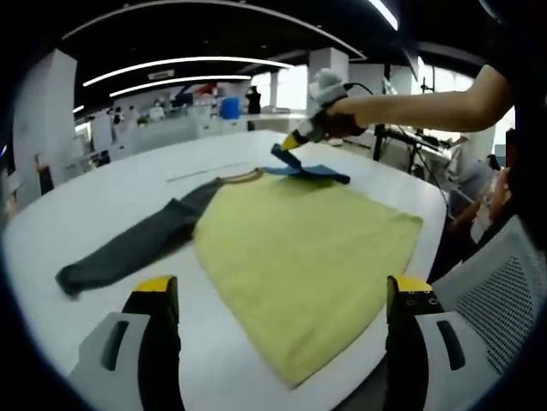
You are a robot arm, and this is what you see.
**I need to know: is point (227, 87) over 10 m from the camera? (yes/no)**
No

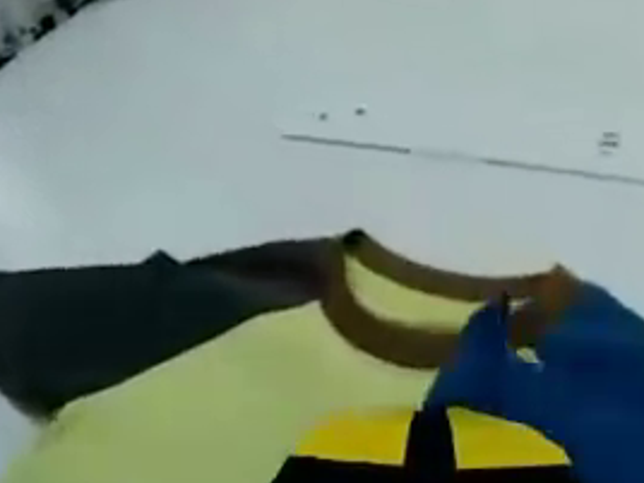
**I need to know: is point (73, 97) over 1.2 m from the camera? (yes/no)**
No

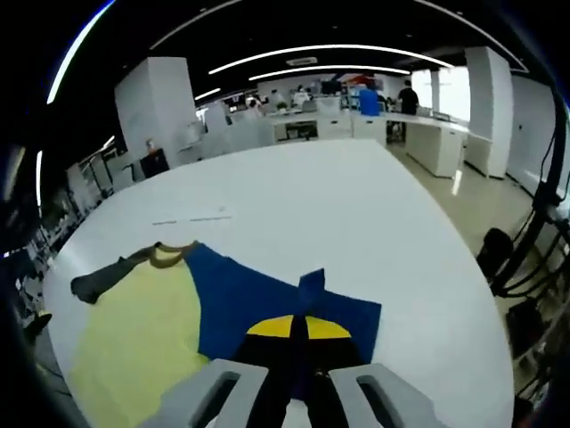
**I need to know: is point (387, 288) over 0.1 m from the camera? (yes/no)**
Yes

